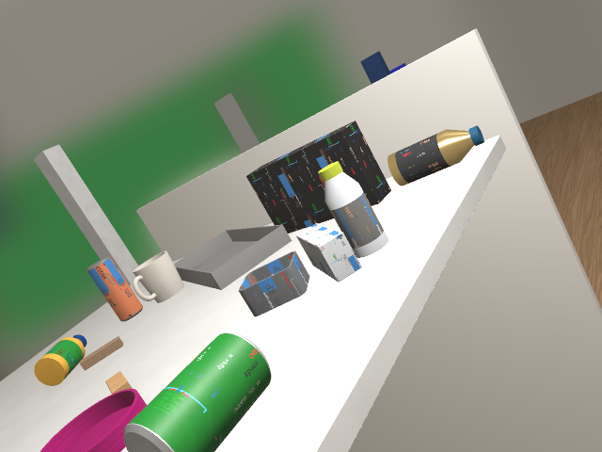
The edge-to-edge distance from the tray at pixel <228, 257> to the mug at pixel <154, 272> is 0.8 cm.
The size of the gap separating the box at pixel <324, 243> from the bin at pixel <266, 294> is 1.6 cm.
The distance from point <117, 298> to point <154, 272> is 9.9 cm.
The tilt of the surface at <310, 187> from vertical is 0 degrees.
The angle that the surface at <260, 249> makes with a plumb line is 0 degrees.
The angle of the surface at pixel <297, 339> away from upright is 90 degrees.
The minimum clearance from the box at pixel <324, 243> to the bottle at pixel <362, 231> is 1.0 cm.
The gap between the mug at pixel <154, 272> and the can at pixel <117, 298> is 2.7 cm.
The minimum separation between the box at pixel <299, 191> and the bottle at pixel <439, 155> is 2.2 cm.
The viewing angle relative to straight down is 78 degrees.
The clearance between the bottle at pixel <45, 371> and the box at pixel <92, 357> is 2.2 cm.
